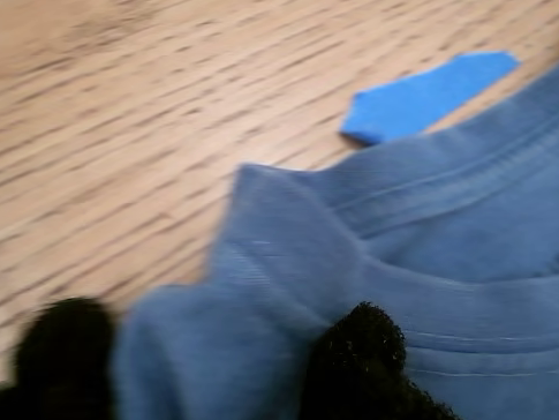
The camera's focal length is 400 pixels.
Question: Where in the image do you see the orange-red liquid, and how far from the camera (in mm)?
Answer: Can't see any orange-red liquid.

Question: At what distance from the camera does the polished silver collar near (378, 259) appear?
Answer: Not visible.

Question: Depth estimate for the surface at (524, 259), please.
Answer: ~105 mm.

